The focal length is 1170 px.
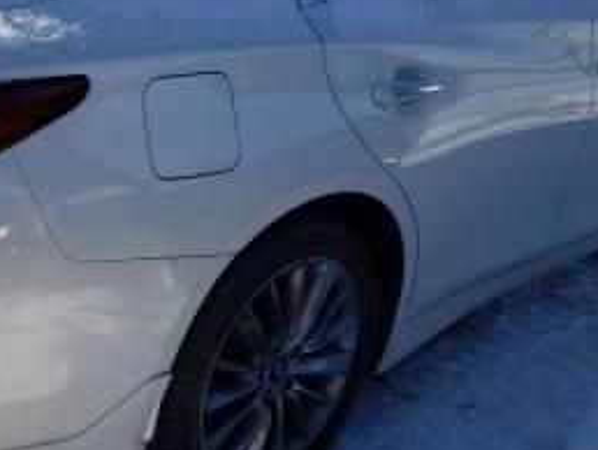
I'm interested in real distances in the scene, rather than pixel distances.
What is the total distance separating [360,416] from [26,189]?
157cm

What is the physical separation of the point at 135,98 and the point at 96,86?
9cm

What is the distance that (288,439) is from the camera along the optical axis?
284 cm

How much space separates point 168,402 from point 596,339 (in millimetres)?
1903

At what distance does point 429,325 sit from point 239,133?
1112 millimetres

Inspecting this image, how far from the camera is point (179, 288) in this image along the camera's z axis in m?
2.23

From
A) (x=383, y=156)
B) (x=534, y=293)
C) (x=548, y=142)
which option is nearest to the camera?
(x=383, y=156)

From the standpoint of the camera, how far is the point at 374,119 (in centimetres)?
261

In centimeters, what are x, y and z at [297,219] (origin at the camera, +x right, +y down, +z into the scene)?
(0, -1, 252)

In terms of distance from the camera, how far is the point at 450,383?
347 centimetres

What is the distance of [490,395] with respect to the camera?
11.3 feet

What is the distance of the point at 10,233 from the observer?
6.25 feet

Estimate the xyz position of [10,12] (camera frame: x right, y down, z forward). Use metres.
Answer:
(-0.50, -0.37, 1.97)

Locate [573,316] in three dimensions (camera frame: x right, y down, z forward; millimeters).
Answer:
(882, 294, 4006)

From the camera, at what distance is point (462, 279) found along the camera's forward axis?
10.5 feet

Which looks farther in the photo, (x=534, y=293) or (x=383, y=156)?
(x=534, y=293)

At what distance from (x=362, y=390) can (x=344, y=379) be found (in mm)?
467

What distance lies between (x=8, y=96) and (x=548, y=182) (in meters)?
1.88

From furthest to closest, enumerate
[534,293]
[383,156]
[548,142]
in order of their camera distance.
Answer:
[534,293] → [548,142] → [383,156]

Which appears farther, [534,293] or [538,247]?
[534,293]

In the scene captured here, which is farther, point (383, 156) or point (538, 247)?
point (538, 247)

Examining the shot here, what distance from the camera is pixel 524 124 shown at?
314 cm

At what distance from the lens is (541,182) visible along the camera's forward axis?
333 cm
